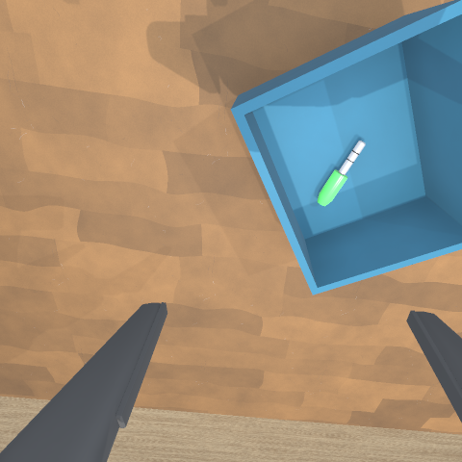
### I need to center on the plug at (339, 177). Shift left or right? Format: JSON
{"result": "right"}

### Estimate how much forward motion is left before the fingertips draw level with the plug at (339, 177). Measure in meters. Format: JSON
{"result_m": 0.171}

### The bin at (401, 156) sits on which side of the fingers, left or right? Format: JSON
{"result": "right"}

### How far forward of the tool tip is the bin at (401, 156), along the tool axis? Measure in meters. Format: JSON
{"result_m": 0.184}

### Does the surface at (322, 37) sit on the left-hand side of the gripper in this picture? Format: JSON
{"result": false}

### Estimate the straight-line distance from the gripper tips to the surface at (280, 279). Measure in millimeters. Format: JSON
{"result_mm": 234}

